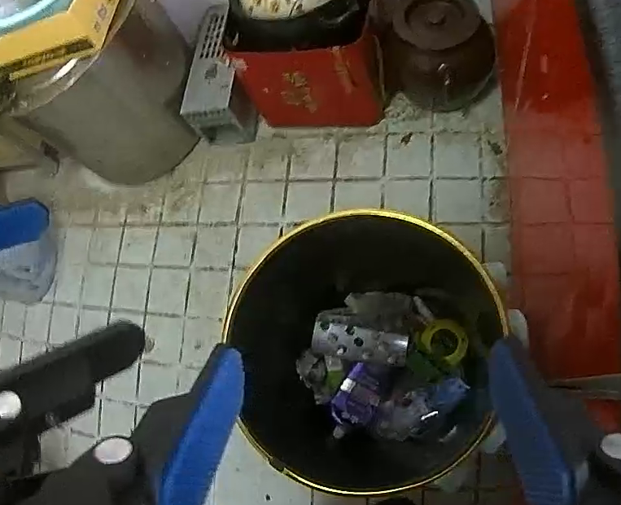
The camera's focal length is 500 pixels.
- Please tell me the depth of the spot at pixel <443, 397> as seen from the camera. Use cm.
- I'd say 53.9 cm.
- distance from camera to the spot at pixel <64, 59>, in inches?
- It's roughly 29.5 in from the lens.
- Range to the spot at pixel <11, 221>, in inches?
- Around 6.7 in.
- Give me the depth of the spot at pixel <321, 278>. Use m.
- 0.555 m.
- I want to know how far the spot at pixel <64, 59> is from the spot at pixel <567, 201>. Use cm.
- About 80.5 cm.
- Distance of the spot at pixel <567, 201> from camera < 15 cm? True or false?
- false
